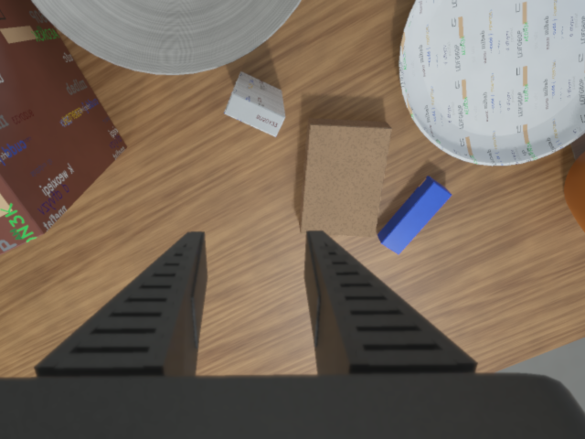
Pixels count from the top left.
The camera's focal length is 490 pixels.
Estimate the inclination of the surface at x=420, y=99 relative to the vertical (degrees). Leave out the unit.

67

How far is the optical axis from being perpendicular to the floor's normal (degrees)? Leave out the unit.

66

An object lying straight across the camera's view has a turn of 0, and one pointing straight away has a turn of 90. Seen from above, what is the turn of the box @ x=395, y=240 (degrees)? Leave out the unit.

55

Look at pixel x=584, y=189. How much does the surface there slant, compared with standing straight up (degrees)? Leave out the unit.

10

